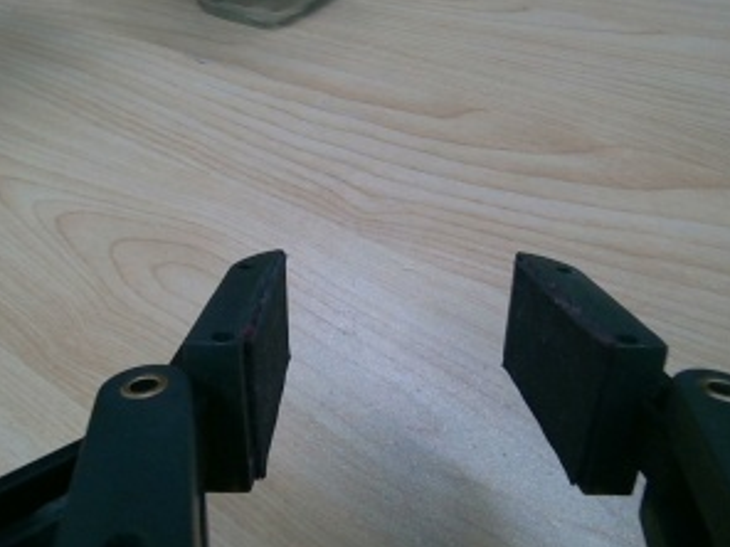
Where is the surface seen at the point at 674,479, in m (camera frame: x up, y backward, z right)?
(-0.025, -0.066, 0.038)

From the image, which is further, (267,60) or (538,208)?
(267,60)

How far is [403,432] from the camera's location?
0.431 ft

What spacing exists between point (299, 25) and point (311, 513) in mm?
244

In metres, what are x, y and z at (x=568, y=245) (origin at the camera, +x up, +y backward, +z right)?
(0.009, -0.169, 0.063)

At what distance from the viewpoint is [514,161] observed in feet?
0.646

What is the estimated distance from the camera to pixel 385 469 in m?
0.126

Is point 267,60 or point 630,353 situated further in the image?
point 267,60

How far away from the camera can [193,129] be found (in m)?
0.224

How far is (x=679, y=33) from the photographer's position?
0.250 metres

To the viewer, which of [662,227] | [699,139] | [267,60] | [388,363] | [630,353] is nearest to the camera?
[630,353]

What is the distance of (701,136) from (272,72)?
0.591ft

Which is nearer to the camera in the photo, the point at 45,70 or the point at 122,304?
the point at 122,304

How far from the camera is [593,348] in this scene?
0.075m

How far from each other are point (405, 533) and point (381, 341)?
0.051 meters

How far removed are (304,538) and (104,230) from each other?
128 millimetres

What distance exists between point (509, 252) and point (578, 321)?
91mm

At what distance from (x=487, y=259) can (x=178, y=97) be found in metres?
0.162

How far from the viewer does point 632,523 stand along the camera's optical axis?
0.377ft

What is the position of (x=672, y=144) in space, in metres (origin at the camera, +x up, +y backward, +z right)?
(0.047, -0.198, 0.112)

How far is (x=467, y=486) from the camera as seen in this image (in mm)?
122

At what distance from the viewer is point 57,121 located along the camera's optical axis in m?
0.234

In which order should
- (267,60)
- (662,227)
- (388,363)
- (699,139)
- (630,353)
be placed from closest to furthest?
(630,353)
(388,363)
(662,227)
(699,139)
(267,60)
